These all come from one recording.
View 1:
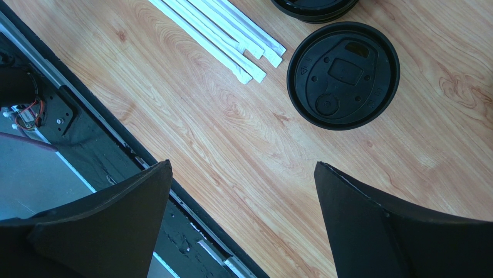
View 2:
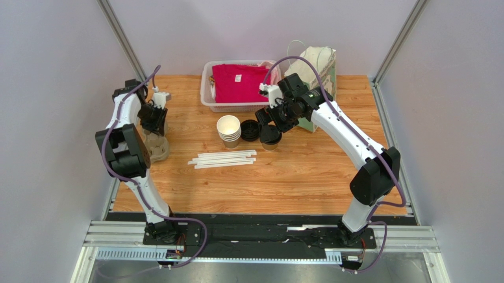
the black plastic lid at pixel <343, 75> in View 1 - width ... 8.7 centimetres
